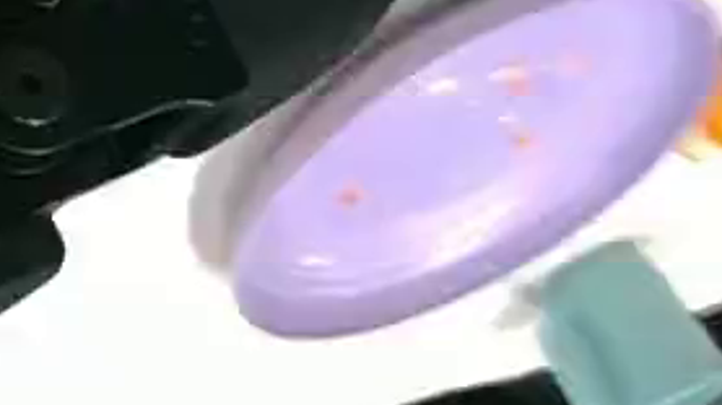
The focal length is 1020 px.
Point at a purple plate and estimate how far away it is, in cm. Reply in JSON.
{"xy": [473, 151], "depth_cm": 39.7}
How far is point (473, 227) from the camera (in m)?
0.442
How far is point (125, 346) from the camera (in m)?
0.426
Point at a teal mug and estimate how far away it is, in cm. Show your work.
Location: (624, 349)
Endpoints: (565, 395), (681, 304)
Apparent size = √((681 − 565)² + (395 − 304)²) = 147 px
True size ≈ 8.4 cm
Distance = focal length × true size / apparent size = 1020 × 8.4 / 147 = 58.3 cm
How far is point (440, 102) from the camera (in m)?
0.353
